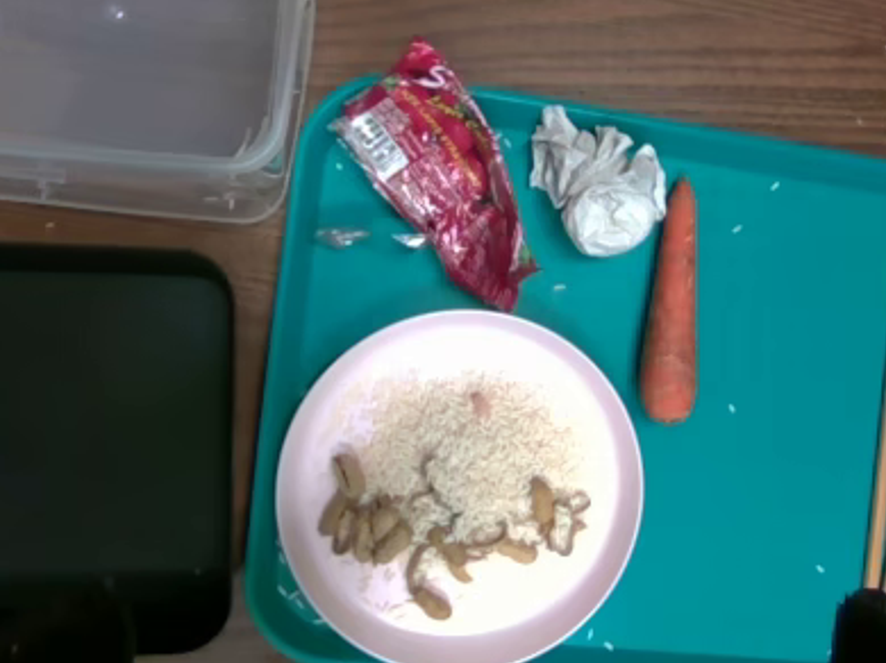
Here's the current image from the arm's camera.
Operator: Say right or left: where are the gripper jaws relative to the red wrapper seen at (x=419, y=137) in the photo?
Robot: Right
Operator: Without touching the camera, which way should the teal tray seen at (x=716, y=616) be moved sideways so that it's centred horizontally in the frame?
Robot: Left
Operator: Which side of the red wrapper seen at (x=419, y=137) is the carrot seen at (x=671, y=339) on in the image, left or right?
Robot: Right
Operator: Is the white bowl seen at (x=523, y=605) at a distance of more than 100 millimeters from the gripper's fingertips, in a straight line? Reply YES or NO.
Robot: YES
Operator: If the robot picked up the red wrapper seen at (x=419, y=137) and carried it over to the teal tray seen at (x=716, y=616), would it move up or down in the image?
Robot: Down
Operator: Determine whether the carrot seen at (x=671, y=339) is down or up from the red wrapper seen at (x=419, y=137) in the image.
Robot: Down
